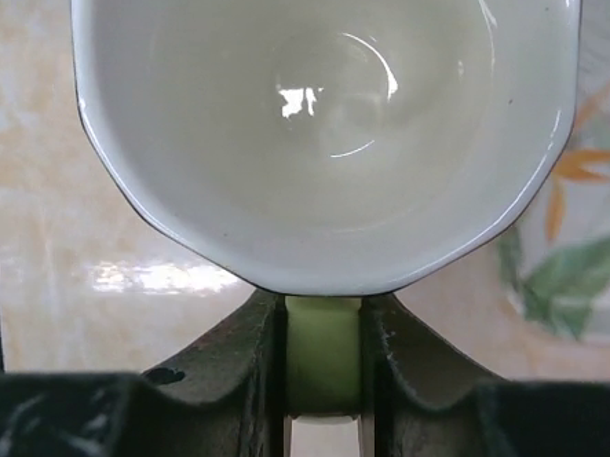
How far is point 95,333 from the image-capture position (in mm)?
276

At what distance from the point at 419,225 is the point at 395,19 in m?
0.043

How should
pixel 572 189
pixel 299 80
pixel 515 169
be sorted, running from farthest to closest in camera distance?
pixel 572 189 > pixel 299 80 > pixel 515 169

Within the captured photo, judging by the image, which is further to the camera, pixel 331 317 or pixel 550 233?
pixel 550 233

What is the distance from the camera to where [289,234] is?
0.098 metres

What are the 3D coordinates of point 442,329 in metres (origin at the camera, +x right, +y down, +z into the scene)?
(0.067, 0.049, 0.260)

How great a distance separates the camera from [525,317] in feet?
0.803

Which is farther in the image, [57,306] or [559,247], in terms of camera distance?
[57,306]

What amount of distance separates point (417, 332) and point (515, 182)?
1.22 inches

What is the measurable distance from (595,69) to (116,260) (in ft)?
0.779

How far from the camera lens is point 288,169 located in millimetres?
108

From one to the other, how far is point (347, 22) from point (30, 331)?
240 mm

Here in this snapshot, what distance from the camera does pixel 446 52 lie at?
102 millimetres

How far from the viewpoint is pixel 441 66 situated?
0.103 meters

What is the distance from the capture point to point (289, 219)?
0.100m

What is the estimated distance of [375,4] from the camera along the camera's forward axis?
10.5 cm

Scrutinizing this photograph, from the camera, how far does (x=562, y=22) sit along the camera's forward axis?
0.282ft

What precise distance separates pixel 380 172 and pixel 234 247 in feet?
0.109

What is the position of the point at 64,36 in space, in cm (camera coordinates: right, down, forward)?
(-10.9, -8.7, 24.5)

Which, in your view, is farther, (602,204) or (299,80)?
(602,204)

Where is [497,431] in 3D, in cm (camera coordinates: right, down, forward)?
(1.2, 1.2, 3.2)

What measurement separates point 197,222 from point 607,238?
0.216 meters

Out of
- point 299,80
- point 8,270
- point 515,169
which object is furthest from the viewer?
point 8,270
